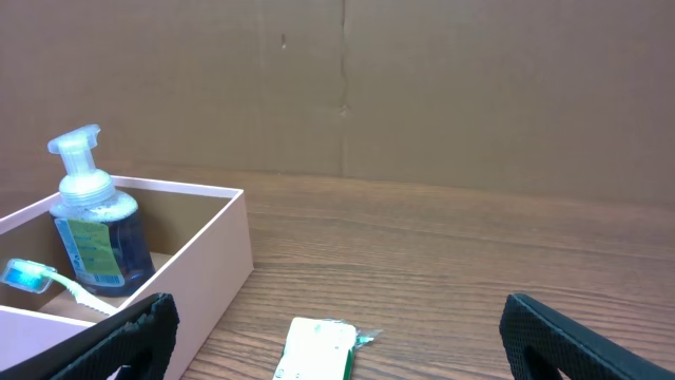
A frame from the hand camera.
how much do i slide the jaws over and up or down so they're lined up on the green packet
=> left: 0.9 cm and down: 16.0 cm
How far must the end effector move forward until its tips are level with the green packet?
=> around 13.2 cm
